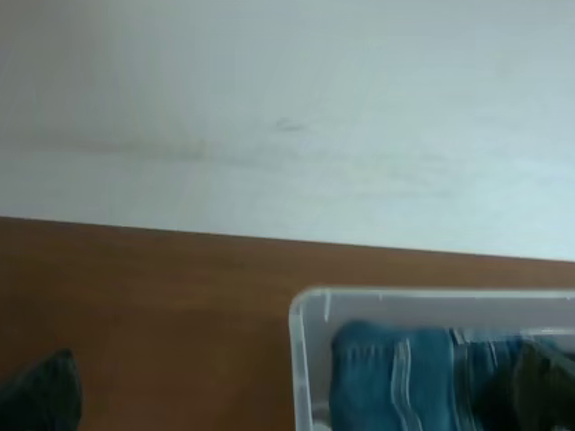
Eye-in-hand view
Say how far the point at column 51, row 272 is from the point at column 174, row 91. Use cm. From the point at column 51, row 272 to the point at column 174, row 91 it is 27.7 cm.
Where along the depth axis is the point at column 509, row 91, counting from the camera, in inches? The point at column 509, row 91 lies at roughly 20.3 in from the camera.
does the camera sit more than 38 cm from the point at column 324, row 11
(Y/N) Y.
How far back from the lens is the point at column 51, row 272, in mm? In this image, the depth of the point at column 51, row 272 is roughly 574 mm.
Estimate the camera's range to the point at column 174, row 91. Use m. Measured from the camera, the point at column 174, row 91 is 0.553 m away.
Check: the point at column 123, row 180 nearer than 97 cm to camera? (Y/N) Y.
